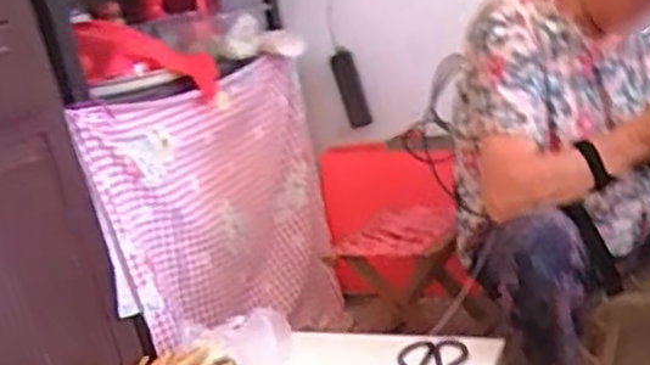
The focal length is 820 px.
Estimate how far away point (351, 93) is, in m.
1.754
